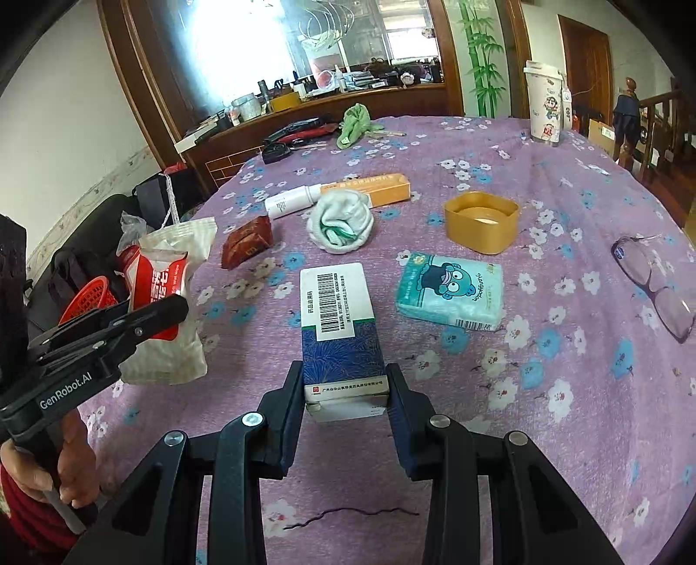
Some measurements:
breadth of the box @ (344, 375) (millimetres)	33
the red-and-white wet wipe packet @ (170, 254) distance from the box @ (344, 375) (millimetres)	143
